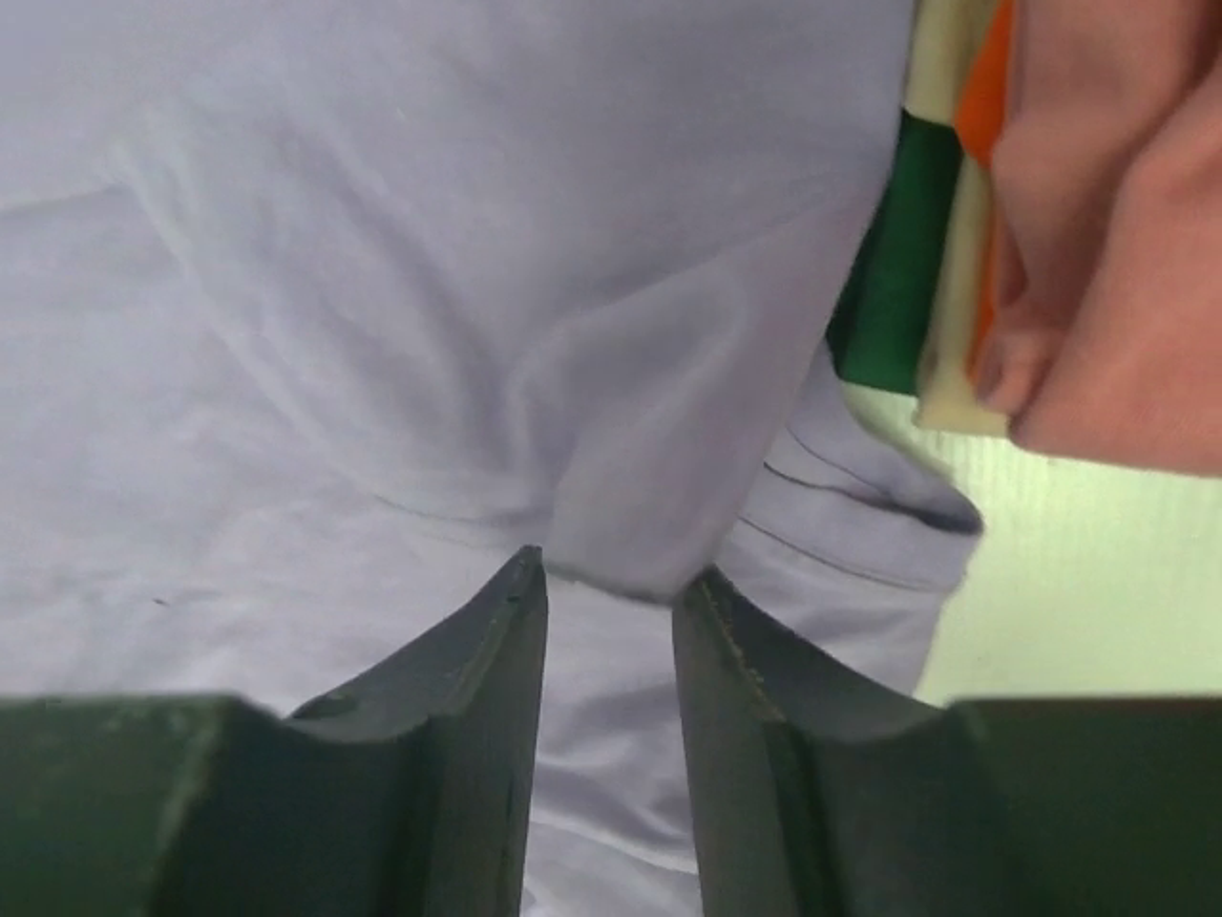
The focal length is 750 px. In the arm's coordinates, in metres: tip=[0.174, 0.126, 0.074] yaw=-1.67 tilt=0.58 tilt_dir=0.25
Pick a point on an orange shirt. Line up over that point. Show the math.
Orange shirt: pixel (980, 96)
Going straight down, the gripper lands at: (606, 556)
Error right in the image: about 0.062 m
Error up in the image: about 0.085 m
Image right, in the arm's axes = (cos(yaw), sin(yaw)) = (cos(-1.67), sin(-1.67)) = (-0.099, -0.995)
Image up, in the arm's axes = (-sin(yaw), cos(yaw)) = (0.995, -0.099)
Move = error right * image right + error up * image up = 0.062 * (-0.099, -0.995) + 0.085 * (0.995, -0.099) = (0.078, -0.070) m
Target = tip + move = (0.174, 0.126) + (0.078, -0.070) = (0.252, 0.056) m
Distance to move = sqrt(0.078^2 + (-0.070)^2) = 0.105 m
Lined up already (within 0.02 m)? 0.105 >= 0.02, so no
